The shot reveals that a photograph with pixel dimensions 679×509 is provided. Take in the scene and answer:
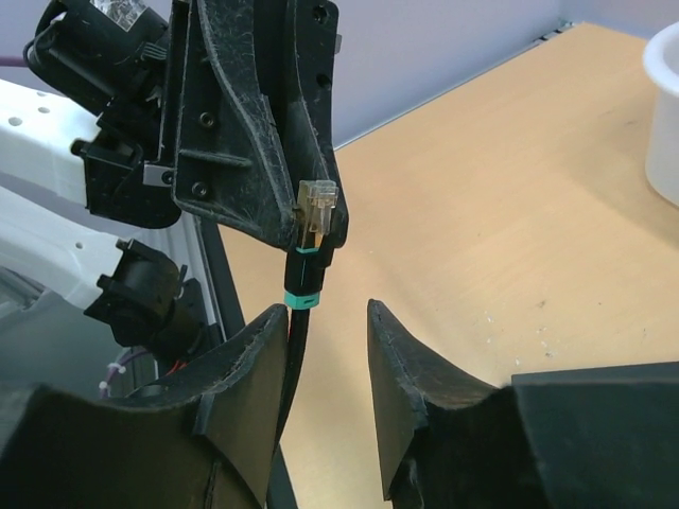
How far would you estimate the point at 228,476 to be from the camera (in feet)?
0.232

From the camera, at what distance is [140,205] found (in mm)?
291

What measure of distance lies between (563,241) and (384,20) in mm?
439

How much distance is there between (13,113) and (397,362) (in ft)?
1.019

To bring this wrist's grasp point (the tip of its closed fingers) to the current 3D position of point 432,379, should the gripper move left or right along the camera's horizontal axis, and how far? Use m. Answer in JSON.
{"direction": "right", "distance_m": 0.023}

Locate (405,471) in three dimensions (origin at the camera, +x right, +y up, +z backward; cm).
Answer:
(1.0, -3.3, -6.4)

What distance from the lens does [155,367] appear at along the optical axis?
19.76 inches

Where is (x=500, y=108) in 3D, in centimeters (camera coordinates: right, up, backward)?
(23.6, 22.2, -62.1)

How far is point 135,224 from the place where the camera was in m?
0.304

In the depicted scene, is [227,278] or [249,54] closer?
[249,54]

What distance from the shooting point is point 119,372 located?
1.709ft

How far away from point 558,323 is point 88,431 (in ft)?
1.370

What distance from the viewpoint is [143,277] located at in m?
0.411

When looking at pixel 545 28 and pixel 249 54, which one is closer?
pixel 249 54

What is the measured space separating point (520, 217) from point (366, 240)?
0.602 feet

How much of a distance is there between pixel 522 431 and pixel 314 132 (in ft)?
0.477

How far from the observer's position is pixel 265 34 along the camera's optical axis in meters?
0.173

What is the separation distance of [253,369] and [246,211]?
3.15 inches

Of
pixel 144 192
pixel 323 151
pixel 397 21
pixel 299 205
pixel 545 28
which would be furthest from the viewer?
pixel 545 28

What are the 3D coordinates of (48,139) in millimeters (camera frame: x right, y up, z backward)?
(-191, 77, -269)

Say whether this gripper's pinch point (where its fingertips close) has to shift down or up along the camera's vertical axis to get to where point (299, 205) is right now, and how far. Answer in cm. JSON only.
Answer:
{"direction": "up", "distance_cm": 3.6}

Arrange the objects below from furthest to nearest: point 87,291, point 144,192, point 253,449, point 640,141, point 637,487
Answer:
point 640,141
point 87,291
point 144,192
point 253,449
point 637,487

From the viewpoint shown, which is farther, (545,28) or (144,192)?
(545,28)

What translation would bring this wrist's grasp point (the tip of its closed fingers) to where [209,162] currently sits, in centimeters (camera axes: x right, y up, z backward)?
(-4.9, 5.8, -2.2)

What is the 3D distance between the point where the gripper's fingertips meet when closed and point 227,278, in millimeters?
453

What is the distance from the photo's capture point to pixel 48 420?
0.033 metres

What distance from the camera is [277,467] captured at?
15.25 inches
